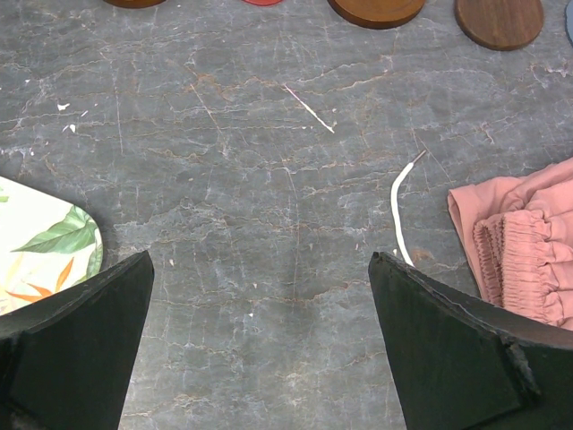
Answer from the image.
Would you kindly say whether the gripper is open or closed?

Open

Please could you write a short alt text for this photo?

Gripper above a grey, marble-like surface with assorted items

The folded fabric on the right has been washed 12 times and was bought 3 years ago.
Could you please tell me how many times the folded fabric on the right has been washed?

12 times

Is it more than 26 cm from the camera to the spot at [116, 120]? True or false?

True

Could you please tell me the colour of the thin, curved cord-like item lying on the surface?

White

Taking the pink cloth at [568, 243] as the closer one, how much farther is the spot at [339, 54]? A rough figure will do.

From the viewpoint, the spot at [339, 54] is farther than the pink cloth at [568, 243] by approximately 7 cm.

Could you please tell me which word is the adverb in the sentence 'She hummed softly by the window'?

Softly

